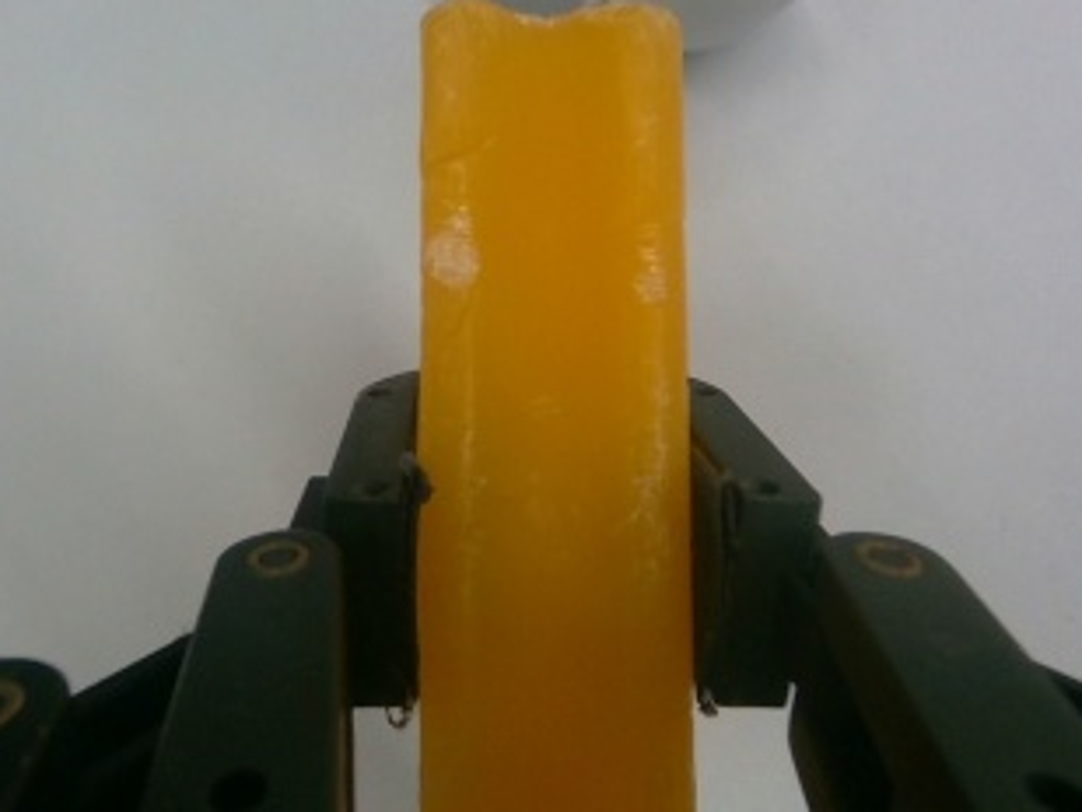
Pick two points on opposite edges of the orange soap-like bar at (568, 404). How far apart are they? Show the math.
Real size ≈ 2.9 cm
Edges: (421, 404), (684, 404)
Size in the image = 684 - 421 = 263 px
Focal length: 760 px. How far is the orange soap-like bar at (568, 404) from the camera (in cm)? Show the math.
Depth = focal length * real size / size in the image = 760 * 2.9 / 263 = 8.4 cm
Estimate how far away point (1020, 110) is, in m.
0.24
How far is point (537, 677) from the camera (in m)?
0.08
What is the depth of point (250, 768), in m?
0.05
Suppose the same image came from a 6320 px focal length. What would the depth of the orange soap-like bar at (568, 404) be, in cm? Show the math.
Depth = focal length * real size / size in the image = 6320 * 2.9 / 263 = 69.7 cm
